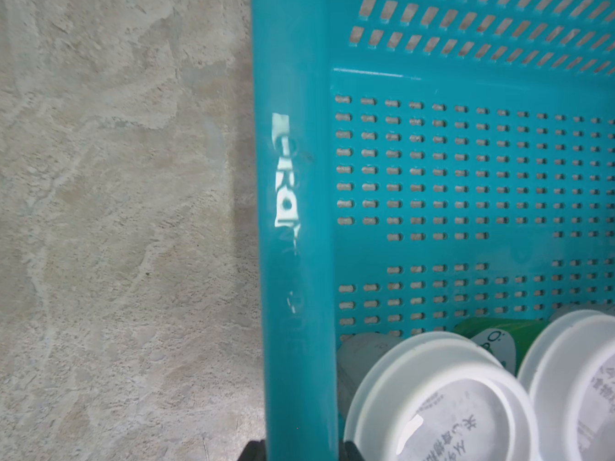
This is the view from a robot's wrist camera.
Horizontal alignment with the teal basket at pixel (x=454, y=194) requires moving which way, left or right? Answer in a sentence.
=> The teal basket lies to the gripper's right.
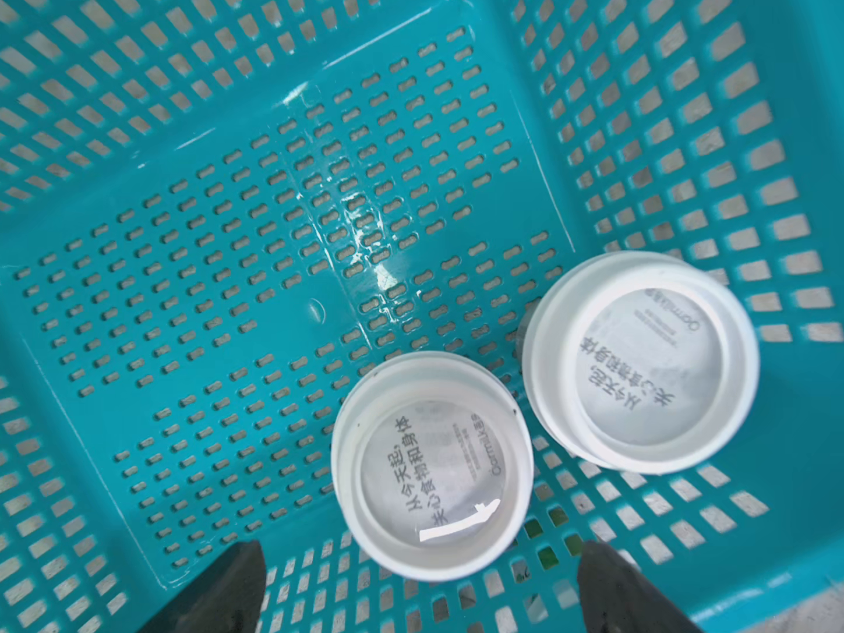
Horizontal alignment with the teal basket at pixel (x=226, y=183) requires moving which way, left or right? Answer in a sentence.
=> The teal basket lies to the gripper's left.
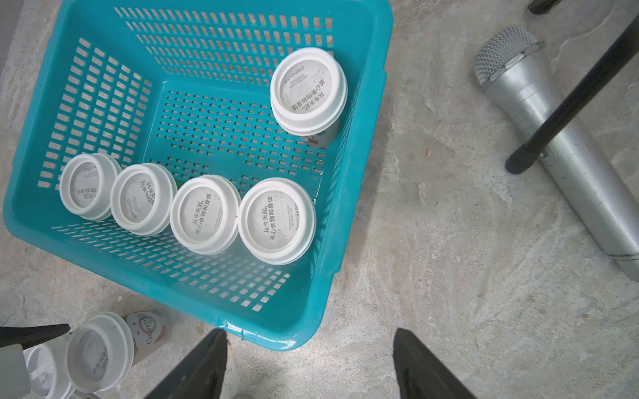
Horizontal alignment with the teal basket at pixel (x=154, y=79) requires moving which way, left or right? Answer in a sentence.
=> The teal basket lies to the gripper's left.
